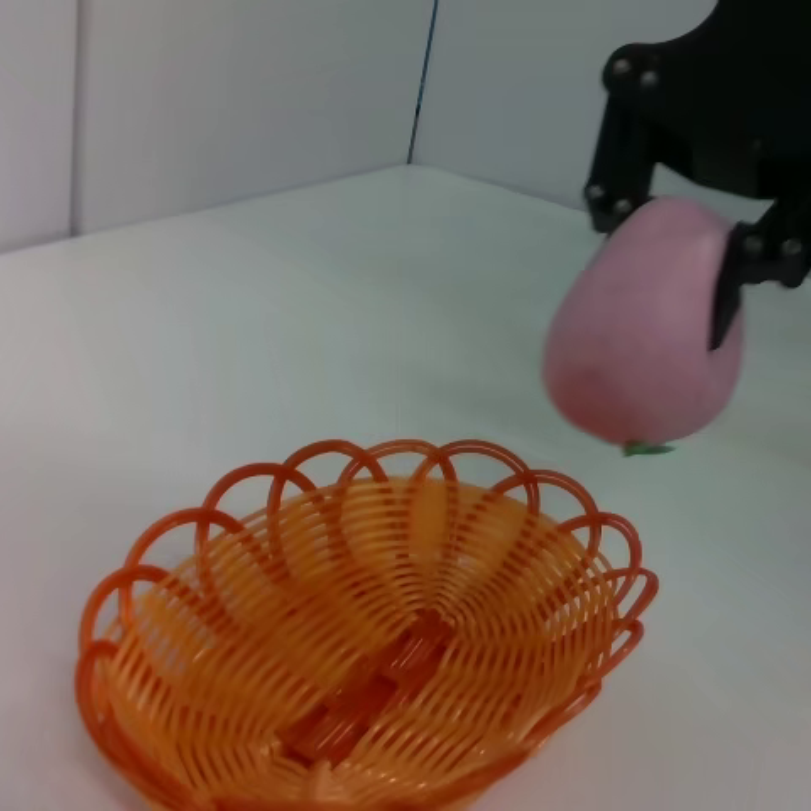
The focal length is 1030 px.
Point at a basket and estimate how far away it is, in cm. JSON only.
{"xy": [360, 649], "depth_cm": 29.3}
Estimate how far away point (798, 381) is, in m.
0.57
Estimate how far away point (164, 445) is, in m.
0.38
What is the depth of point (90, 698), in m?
0.22
